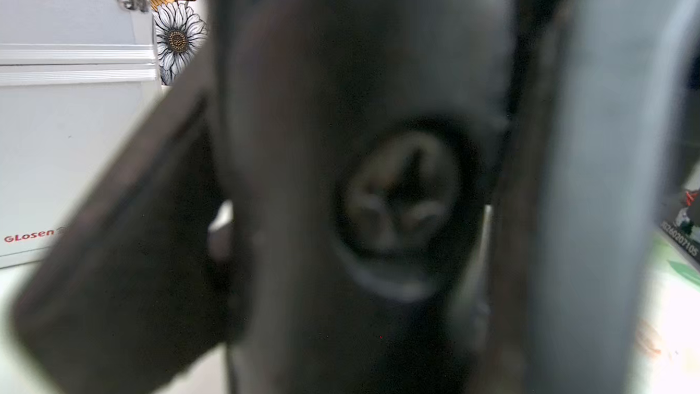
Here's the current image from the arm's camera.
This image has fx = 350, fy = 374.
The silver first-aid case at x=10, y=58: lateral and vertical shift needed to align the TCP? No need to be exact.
I'd say 176 mm left and 52 mm up.
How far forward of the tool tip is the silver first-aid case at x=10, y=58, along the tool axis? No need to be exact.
About 128 mm.
